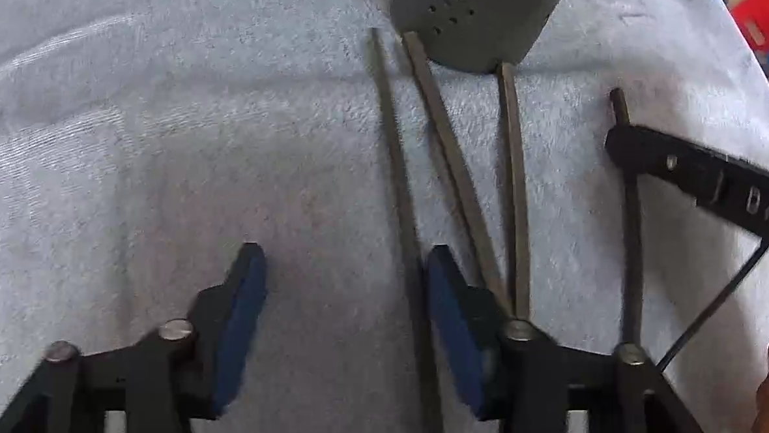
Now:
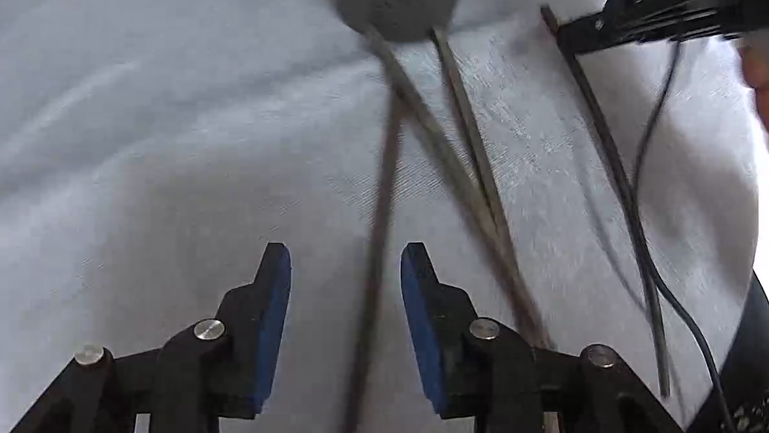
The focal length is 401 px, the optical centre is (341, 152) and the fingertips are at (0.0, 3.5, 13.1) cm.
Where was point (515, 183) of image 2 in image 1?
[551, 284]
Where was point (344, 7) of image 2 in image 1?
[396, 10]
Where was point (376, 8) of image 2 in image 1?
[435, 17]
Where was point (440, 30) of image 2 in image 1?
[509, 66]
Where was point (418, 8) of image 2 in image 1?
[488, 31]
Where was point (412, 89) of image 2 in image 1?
[448, 128]
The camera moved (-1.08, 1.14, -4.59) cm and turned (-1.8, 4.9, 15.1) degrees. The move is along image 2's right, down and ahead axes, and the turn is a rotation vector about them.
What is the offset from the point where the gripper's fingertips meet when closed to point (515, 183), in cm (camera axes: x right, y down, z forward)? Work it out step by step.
Same point in image 1: (551, 284)
Lens distortion: too large to triangulate
Depth ≈ 18.7 cm
Right of the camera ≈ 8.7 cm
Down from the camera ≈ 1.6 cm
Offset = (right, down, depth) - fingertips = (8.7, 1.6, 18.7) - (0.0, 3.5, 13.1) = (8.7, -1.9, 5.6) cm
Between the fingers? no
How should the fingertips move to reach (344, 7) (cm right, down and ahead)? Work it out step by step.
Same point in image 1: (396, 10)
Lens distortion: small
Corrected for the turn = (396, 10) rotated by (1.8, -4.9, -15.1) degrees = (321, -9)
Parallax in x = 321 - 344 = -23 px
Pixels from centre = 321 - 341 = -20 px
Depth = (focal length * move right - pixels from centre * move ahead) / parallax = (401 * (-1.08) - (-20) * (-4.59)) / (-23) = (-433.08 - 91.8) / (-23) = -524.88 / (-23) = 22.8 cm
Right of the camera ≈ 0.1 cm
Down from the camera ≈ -8.6 cm
Offset = (right, down, depth) - fingertips = (0.1, -8.6, 22.8) - (0.0, 3.5, 13.1) = (0.1, -12.1, 9.7) cm
Between the fingers? no
